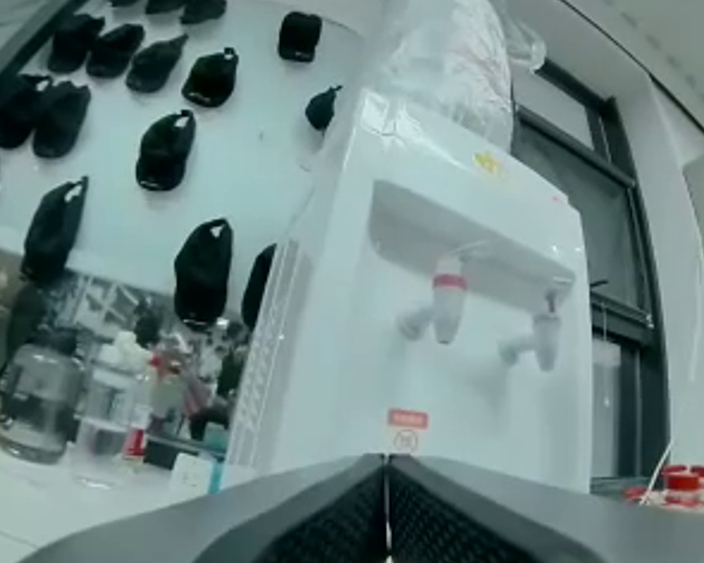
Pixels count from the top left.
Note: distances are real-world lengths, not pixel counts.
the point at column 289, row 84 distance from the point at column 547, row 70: 1573mm
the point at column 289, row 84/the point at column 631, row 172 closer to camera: the point at column 289, row 84
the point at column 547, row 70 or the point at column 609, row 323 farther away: the point at column 547, row 70
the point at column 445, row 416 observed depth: 264mm
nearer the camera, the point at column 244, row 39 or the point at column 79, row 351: the point at column 79, row 351
